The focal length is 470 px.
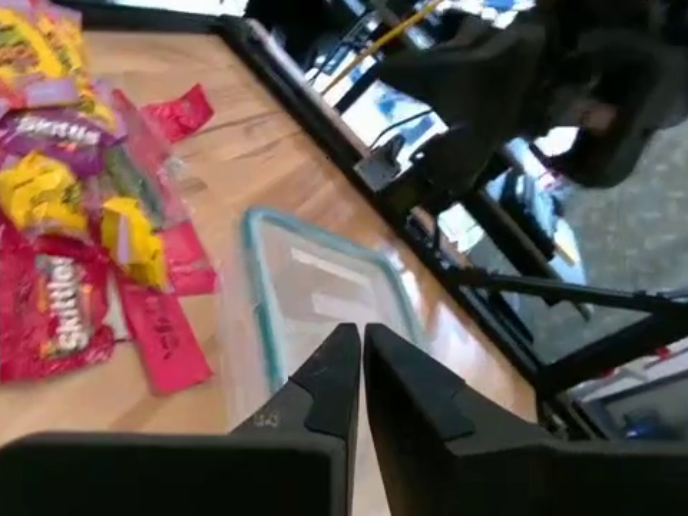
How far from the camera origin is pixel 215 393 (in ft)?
1.031

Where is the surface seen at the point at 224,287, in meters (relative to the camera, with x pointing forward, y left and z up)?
(0.381, 0.101, -0.025)

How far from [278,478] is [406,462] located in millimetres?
37

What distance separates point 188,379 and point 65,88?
0.237 m

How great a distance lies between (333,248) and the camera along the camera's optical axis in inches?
21.34

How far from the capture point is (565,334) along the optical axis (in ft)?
2.521

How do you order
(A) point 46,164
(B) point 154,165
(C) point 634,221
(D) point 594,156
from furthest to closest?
1. (C) point 634,221
2. (B) point 154,165
3. (A) point 46,164
4. (D) point 594,156

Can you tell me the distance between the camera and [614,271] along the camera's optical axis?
2.728 metres

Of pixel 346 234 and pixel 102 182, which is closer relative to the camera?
pixel 102 182

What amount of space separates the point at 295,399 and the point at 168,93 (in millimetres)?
497

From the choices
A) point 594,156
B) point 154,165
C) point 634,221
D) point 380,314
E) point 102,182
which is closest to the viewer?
point 594,156

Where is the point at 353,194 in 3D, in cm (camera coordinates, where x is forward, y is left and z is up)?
(68.0, -1.2, 9.2)

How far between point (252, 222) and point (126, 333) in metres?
0.188

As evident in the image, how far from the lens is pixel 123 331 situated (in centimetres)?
28.9

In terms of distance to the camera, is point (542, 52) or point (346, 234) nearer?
point (542, 52)

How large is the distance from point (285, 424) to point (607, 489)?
3.6 cm

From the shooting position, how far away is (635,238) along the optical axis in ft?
8.736

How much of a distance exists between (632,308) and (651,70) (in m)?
0.574

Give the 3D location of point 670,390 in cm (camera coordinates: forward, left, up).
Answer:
(201.0, -133.4, -54.7)

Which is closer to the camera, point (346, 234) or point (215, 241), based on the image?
point (215, 241)

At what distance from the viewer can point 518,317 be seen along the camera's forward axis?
805 millimetres

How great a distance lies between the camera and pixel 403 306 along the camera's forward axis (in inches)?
23.05

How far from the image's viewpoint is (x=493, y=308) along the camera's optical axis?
0.762 metres
